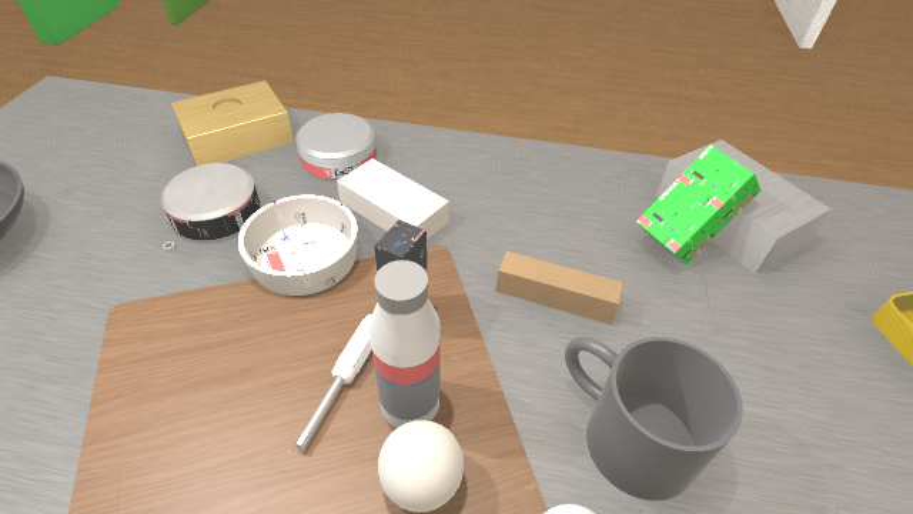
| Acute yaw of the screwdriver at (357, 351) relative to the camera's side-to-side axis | 69° |
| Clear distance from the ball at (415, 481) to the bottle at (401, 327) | 11 mm |
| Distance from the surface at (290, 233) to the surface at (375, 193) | 91 mm |
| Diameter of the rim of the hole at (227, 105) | 31 mm |
